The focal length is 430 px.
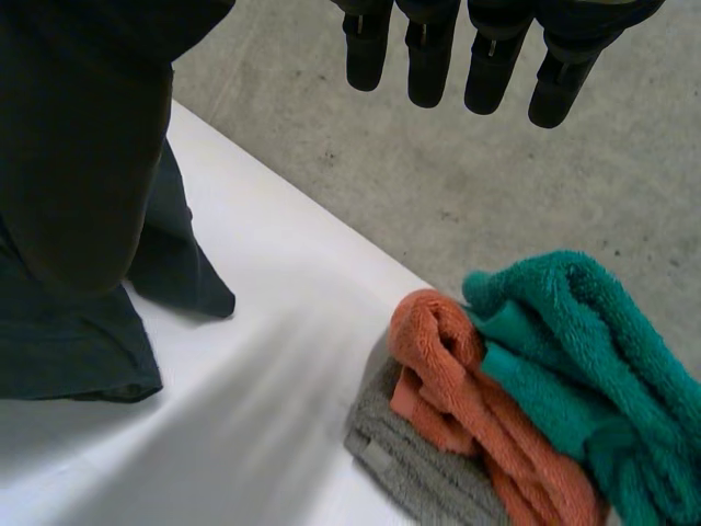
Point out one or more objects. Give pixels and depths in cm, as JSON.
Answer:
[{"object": "tag", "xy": [377, 459], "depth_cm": 28.3}, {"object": "grey towel", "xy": [428, 484], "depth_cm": 27.9}]

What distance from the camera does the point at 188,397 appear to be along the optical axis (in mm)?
267

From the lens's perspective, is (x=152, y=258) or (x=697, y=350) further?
(x=697, y=350)

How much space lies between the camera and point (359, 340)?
43.5 cm

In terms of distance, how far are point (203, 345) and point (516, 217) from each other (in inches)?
19.95

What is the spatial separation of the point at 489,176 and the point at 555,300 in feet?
1.547

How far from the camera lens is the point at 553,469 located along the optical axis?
24.1 centimetres

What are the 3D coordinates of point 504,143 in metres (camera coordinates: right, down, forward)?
(0.227, -0.168, 0.621)

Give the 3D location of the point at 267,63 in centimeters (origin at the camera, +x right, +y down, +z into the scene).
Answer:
(-12.4, -30.8, 67.3)

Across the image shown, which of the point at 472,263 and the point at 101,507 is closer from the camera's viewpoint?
the point at 101,507

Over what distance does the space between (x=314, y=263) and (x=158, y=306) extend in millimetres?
232

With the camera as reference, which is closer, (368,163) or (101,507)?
(101,507)

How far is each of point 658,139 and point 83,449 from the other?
2.303 ft

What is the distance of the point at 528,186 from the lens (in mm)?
629

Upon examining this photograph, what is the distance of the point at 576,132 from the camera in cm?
59.3

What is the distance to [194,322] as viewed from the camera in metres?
0.322

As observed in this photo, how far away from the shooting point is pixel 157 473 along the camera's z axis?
22.1cm

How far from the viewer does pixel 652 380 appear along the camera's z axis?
7.81 inches
